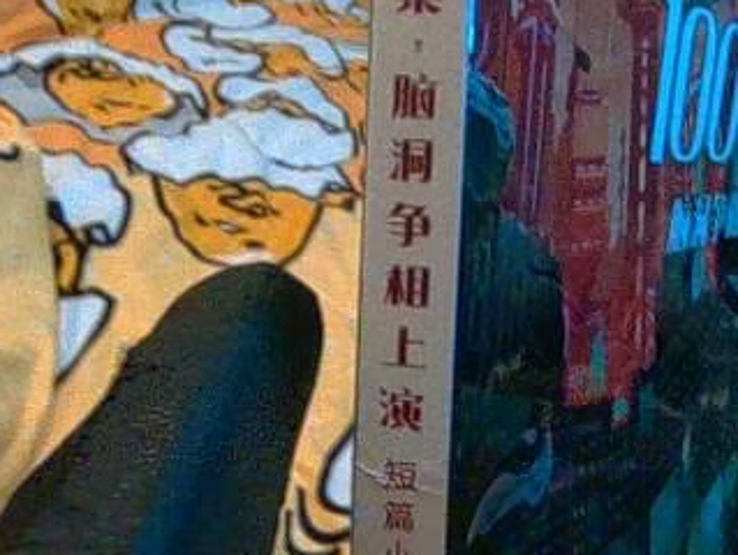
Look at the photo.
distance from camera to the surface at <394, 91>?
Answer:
Maybe 8.5 centimetres.
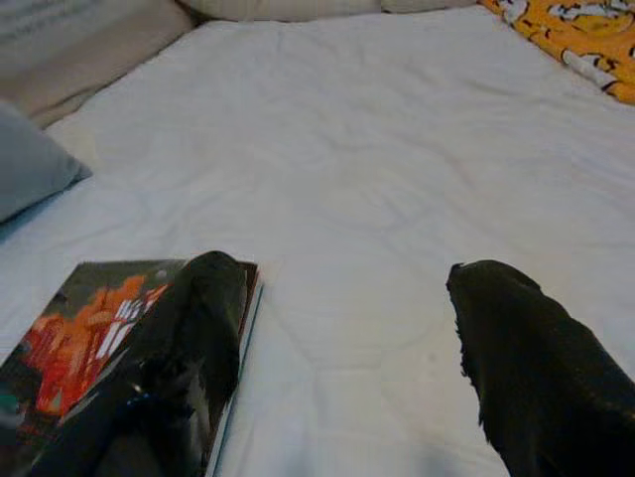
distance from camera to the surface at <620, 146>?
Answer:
Maybe 42.2 centimetres.
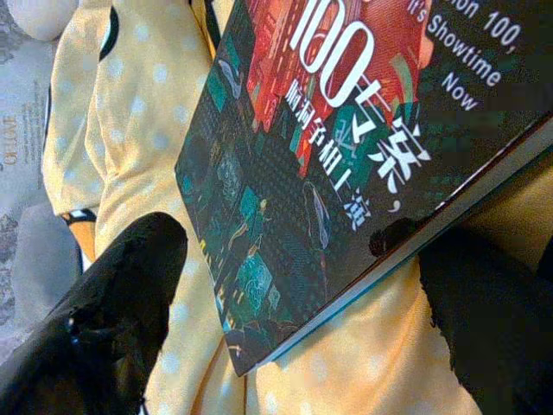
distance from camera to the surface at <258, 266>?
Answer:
Maybe 13.5 centimetres.
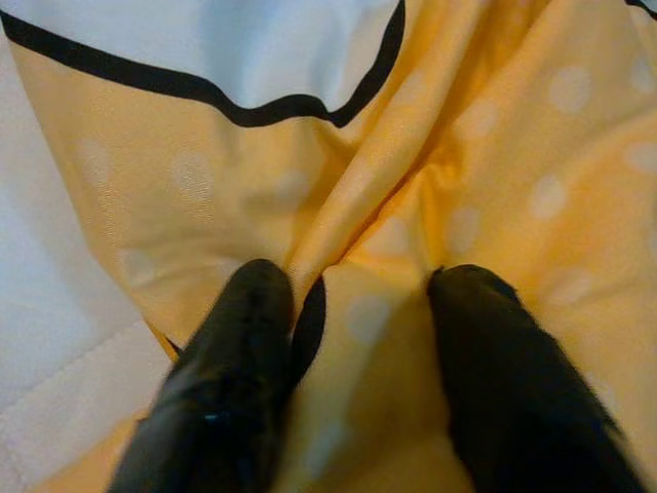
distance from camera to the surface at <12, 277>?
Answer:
Maybe 11.7 centimetres.
